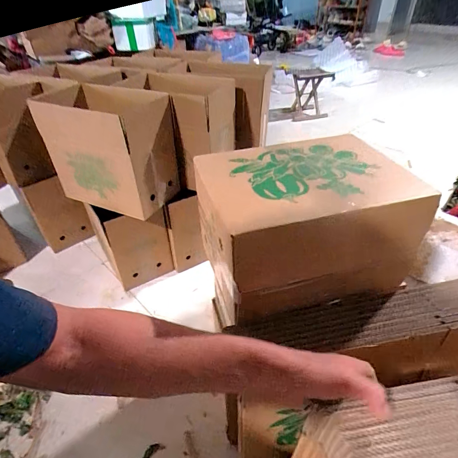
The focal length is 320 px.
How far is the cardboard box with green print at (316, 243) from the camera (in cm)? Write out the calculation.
Opposite edges: (203, 243), (440, 193)
True span ≈ 36.2 cm
Apparent span = √((440 - 203)² + (243 - 193)²) = 242 px
Distance from the camera = focal length × true span / apparent span = 320 × 36.2 / 242 = 47.9 cm
